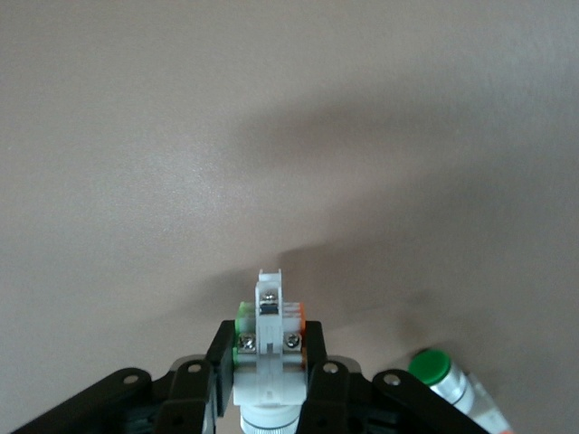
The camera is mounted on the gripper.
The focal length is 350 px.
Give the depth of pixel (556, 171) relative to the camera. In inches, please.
7.0 in

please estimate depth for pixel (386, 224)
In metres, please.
0.188 m

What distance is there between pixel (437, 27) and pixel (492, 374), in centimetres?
19.2 cm

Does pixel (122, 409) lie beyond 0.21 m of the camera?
No

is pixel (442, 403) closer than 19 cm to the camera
Yes

